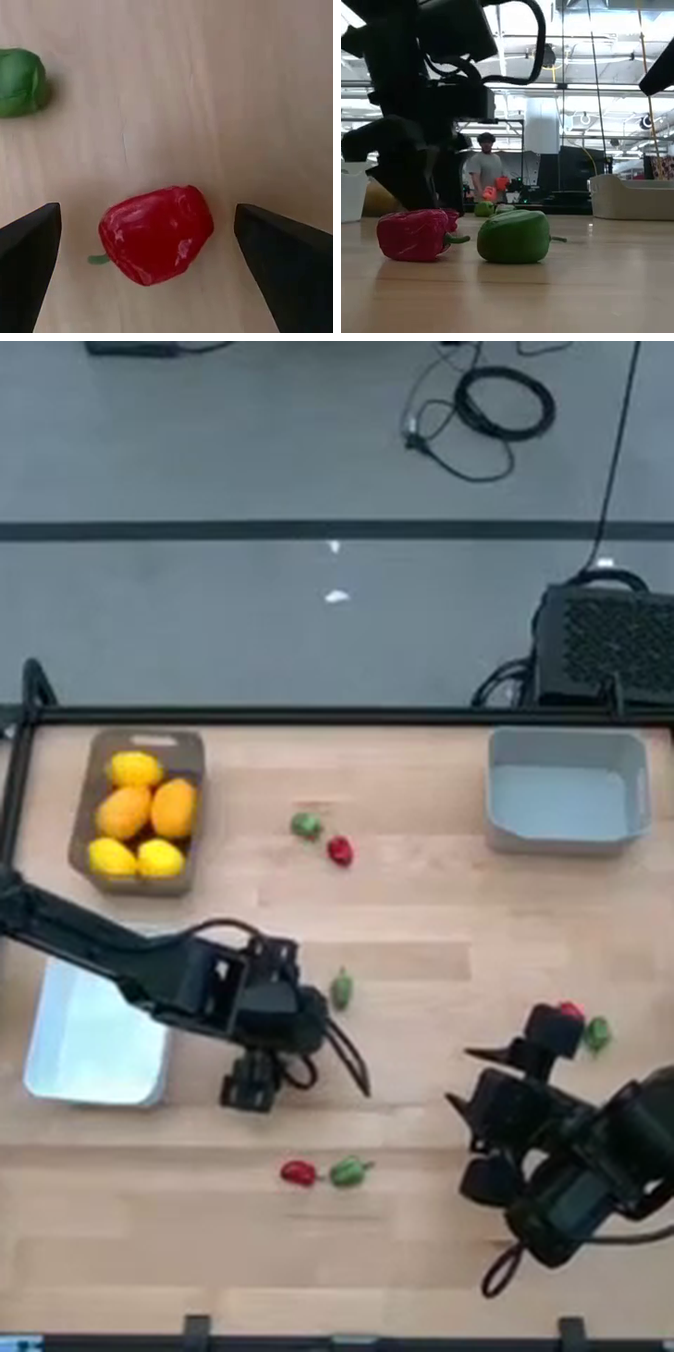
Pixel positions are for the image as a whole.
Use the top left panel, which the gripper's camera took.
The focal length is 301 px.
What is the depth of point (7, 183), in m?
0.122
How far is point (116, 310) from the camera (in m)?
0.116
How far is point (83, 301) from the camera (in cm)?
11.8
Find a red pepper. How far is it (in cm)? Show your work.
Pixel: (155, 234)
Endpoints: (136, 196), (164, 281)
Span in pixels = sqrt((164 - 136)^2 + (281 - 196)^2) = 89 px
Real span: about 2.8 cm
Depth = focal length * real span / span in pixels = 301 * 2.8 / 89 = 9.5 cm
